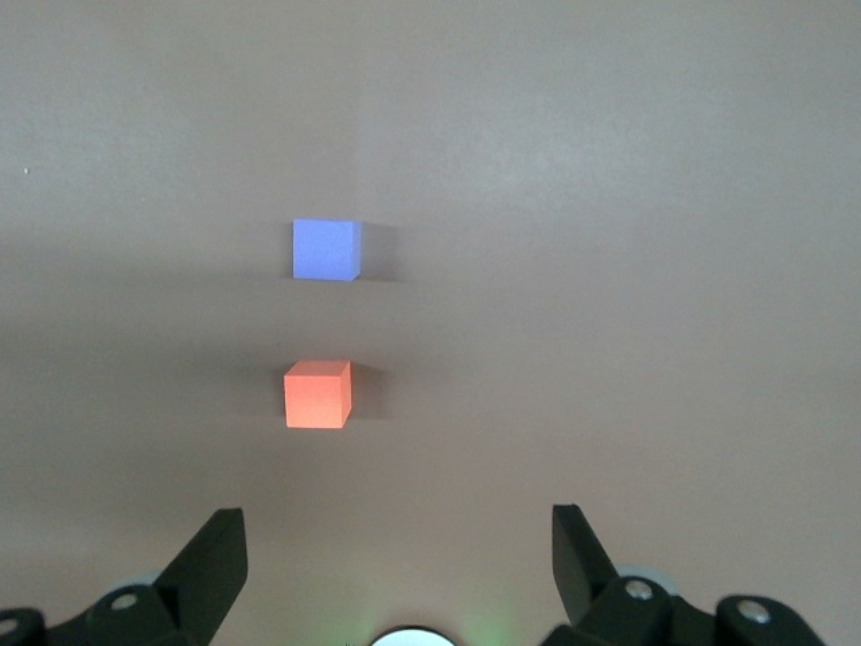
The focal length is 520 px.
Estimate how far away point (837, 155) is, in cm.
54.8
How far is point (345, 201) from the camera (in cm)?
57.1
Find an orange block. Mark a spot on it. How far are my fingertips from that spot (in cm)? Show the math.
Where the fingertips would meet: at (399, 514), depth ≈ 16.4 cm
Orange block: at (318, 389), depth ≈ 56.6 cm
Ahead = object depth - fingertip depth = 56.6 - 16.4 = 40.2 cm
Right of the fingertips ≈ -11.5 cm
Down from the fingertips ≈ 1.0 cm
Distance = √(ahead² + right² + down²) = √(40.2² + (-11.5)² + 1.0²) = 41.8 cm
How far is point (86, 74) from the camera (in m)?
0.545
